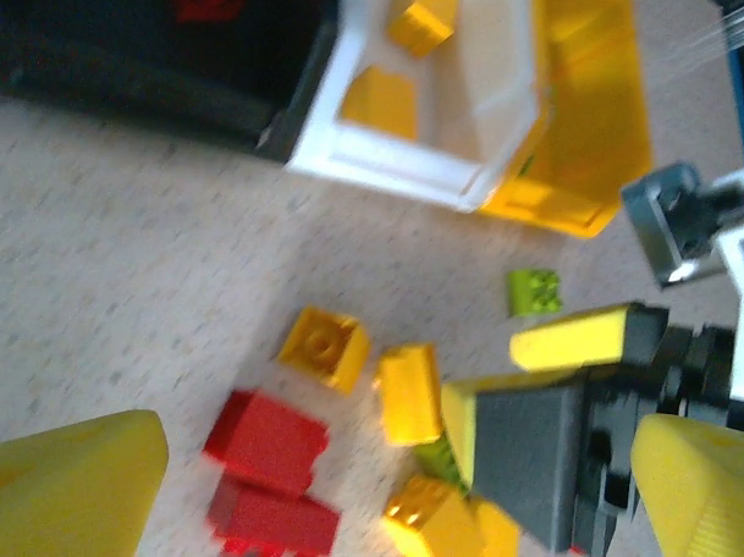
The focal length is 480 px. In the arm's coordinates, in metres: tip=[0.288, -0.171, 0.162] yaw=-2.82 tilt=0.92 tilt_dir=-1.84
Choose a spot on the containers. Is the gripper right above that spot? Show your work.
Containers: at (391, 172)
Spot straight below the gripper: (202, 404)
Gap right in the image ≈ 0.076 m
Gap up in the image ≈ 0.118 m
Image right, in the arm's axes = (cos(yaw), sin(yaw)) = (cos(-2.82), sin(-2.82)) = (-0.949, -0.316)
Image up, in the arm's axes = (-sin(yaw), cos(yaw)) = (0.316, -0.949)
Move = gap right × image right + gap up × image up = 0.076 × (-0.949, -0.316) + 0.118 × (0.316, -0.949) = (-0.035, -0.136) m
New position = tip + move = (0.288, -0.171) + (-0.035, -0.136) = (0.253, -0.307) m
Length of the move = √((-0.035)² + (-0.136)²) = 0.140 m
Lined up (within 0.02 m)? 0.140 ≥ 0.02, so no
